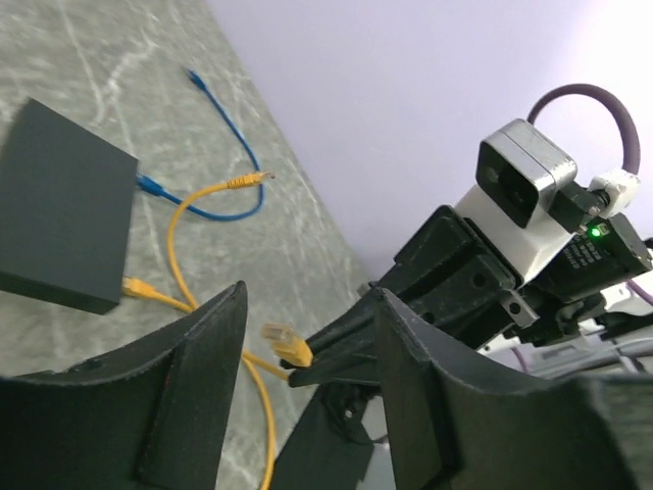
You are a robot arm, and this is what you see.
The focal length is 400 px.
distance from camera to the spot at pixel (286,410): 444 millimetres
distance from camera to the spot at pixel (435,200): 755 millimetres
distance from camera to the spot at pixel (234,467): 356 millimetres
distance from camera to the spot at pixel (266,25): 763 millimetres
distance from camera to the spot at pixel (273,118): 782 millimetres
